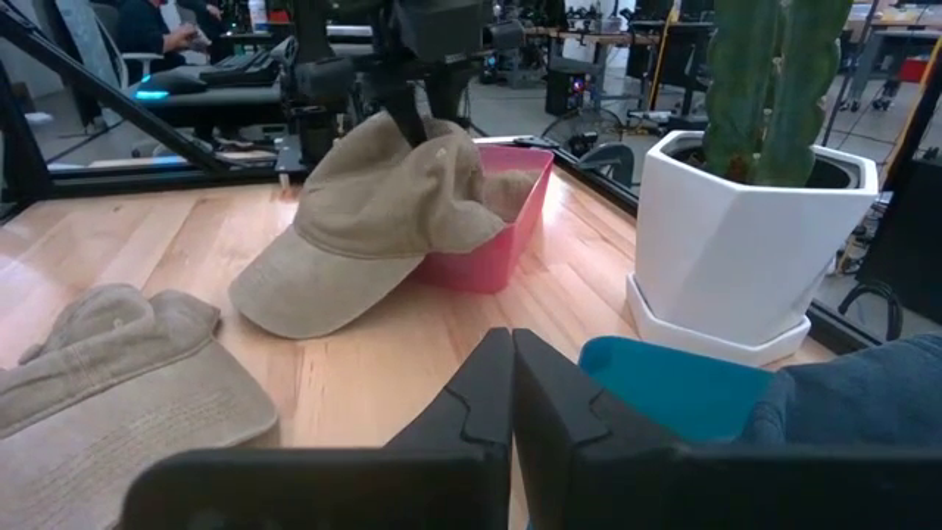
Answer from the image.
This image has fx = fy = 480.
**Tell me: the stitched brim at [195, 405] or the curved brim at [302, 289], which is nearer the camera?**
The stitched brim

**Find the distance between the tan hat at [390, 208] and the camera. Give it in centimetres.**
34.9 centimetres

